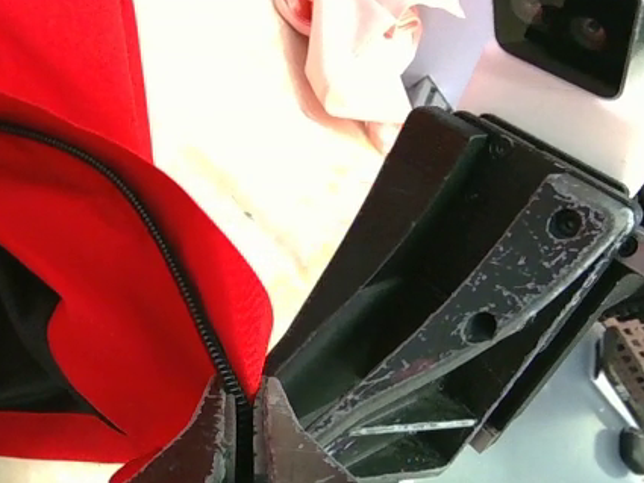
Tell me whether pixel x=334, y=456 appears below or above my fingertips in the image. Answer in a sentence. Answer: In the image, pixel x=334, y=456 is below the fingertips.
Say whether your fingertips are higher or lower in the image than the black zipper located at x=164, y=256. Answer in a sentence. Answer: The fingertips are lower in the image.
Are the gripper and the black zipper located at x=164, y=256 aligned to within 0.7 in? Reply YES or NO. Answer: NO
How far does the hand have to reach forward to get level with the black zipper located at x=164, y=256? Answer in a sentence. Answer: Counting only the direction the gripper points, the black zipper located at x=164, y=256 is ahead of the jaw tips by 2.4 cm.
